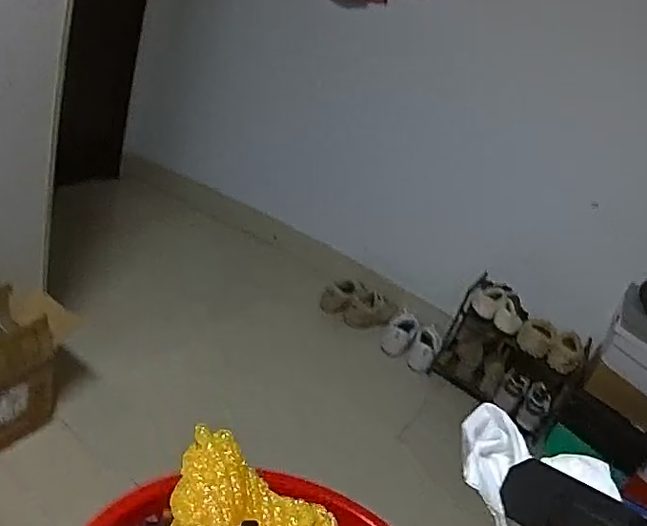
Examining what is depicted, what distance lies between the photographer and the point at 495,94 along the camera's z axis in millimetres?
1683

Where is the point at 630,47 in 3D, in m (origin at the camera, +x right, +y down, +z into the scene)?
(0.895, -0.655, 1.442)

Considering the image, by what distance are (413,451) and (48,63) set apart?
1187mm

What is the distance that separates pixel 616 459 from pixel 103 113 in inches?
85.96

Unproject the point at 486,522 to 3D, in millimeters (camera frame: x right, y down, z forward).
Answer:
(413, 586, 1270)

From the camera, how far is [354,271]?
81.44 inches

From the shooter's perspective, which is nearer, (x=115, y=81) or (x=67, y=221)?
(x=67, y=221)

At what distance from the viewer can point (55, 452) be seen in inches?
40.95

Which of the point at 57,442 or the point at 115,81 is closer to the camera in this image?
the point at 57,442

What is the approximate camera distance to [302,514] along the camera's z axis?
0.131m

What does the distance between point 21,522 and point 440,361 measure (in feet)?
4.137

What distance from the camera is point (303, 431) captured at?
1.343 metres

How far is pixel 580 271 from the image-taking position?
1.685 m

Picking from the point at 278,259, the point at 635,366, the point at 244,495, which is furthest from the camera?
the point at 278,259

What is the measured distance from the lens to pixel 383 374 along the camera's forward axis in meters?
1.660

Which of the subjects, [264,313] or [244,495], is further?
[264,313]

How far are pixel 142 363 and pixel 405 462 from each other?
690 mm

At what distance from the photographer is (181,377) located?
136.8 cm

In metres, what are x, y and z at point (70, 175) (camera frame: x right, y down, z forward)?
(-0.986, -0.384, 2.192)

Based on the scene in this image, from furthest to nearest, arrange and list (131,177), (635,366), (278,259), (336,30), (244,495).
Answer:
(131,177) > (278,259) > (336,30) > (635,366) > (244,495)

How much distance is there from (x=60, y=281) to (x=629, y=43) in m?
1.790

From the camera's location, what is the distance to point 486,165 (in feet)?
5.776

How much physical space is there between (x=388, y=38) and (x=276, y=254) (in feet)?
2.839
